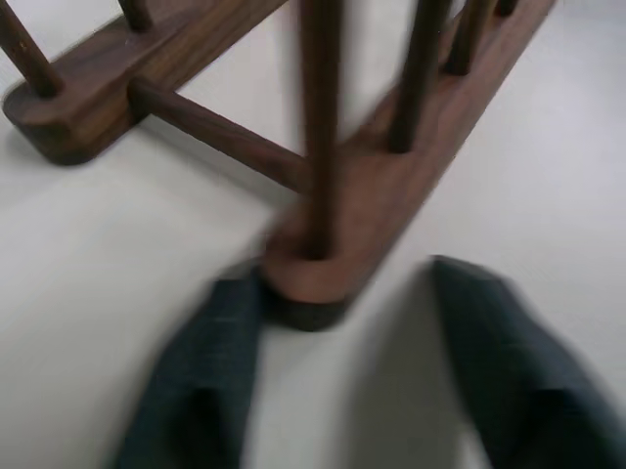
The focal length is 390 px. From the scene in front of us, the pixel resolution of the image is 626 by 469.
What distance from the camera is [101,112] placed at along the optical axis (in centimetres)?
13.1

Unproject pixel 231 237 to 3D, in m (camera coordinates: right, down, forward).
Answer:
(-0.024, 0.001, 0.113)

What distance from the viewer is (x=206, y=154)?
0.438ft

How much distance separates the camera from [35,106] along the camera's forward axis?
0.417 feet

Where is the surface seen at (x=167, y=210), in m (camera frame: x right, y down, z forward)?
(-0.046, -0.008, 0.121)

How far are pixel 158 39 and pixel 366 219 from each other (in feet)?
0.354

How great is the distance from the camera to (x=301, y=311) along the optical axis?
92 millimetres

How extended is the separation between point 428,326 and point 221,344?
2.13 inches

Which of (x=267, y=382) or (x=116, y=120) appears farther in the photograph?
(x=116, y=120)

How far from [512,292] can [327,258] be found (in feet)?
0.135

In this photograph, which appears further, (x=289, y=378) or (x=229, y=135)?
(x=229, y=135)

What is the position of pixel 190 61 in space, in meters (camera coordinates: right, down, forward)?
(-0.049, -0.071, 0.154)

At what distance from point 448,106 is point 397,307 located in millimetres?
66

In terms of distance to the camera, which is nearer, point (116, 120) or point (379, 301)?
point (379, 301)

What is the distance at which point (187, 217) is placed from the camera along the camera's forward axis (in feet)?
0.390

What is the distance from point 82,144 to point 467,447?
0.142 meters

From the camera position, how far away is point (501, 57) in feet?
0.453

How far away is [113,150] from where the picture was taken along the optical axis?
13.7 cm

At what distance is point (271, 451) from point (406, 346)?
0.130 feet

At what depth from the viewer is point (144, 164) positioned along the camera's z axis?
0.133m

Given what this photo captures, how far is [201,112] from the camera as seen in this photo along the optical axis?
121 millimetres
